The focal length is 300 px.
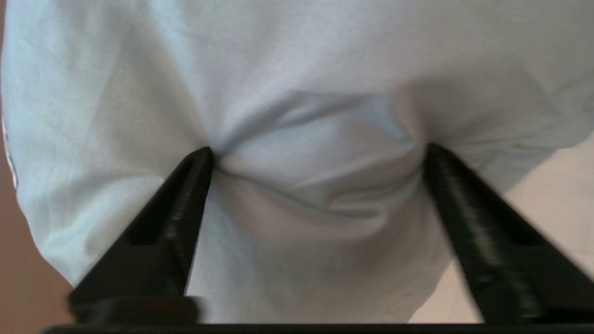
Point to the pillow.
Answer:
(297,70)

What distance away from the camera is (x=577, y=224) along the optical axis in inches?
6.42
